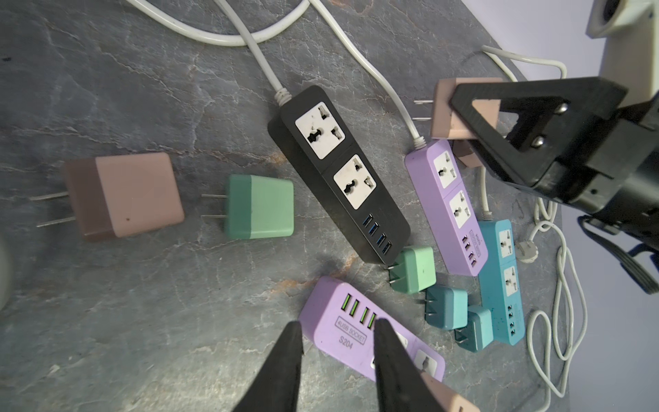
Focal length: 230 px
[INFO] 3D dist the spot at (201, 89) to the spot at (581, 129) (m): 0.26
[INFO] dist the spot at (278, 164) to the spot at (301, 145) (m): 0.03
[INFO] the spot at (246, 92) ↔ the spot at (132, 331) distance (m): 0.17
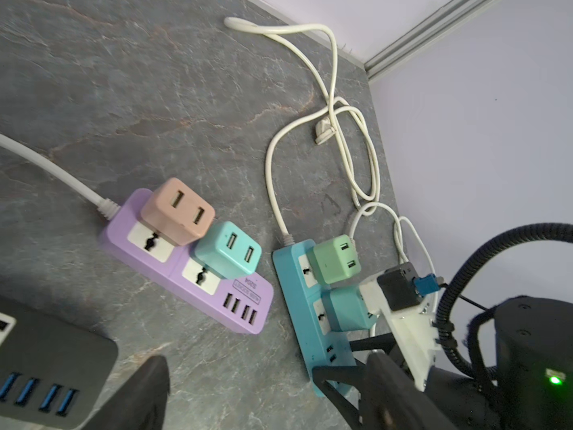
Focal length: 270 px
[INFO] 3D dist the spot at (100, 13) to the spot at (390, 64) (m): 0.60
[INFO] dist the spot at (341, 0) to the spot at (125, 60) (m): 0.40
[INFO] the spot at (395, 330) ↔ the spot at (505, 143) distance (m): 0.48
